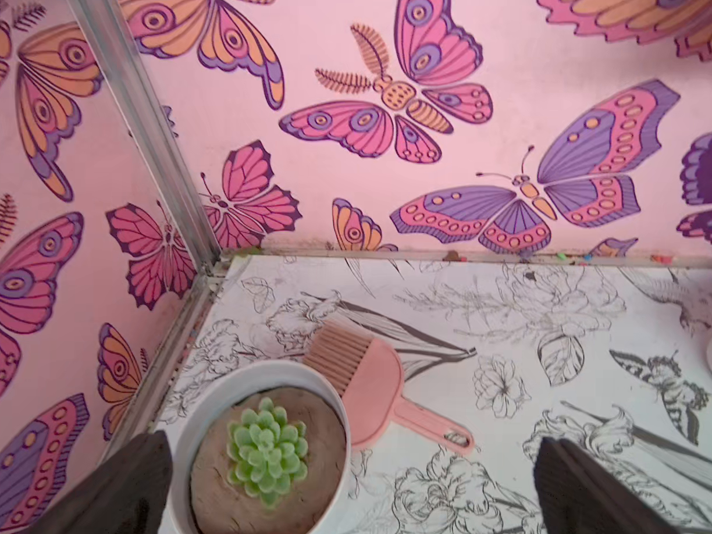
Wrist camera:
### What distance along the pointing axis separates the jaws from the pink scoop, in millimeters?
220

### Tool tip moves 90 millimeters along its heading. Still short of the round white plant pot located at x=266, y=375 afterwards? (yes/no)
yes

### How far does the round white plant pot sit to either side of the jaws, in millimeters? Positive means right.
-75

### From the jaws, how far left or right is the pink scoop, in millimeters? Count right as positive.
17

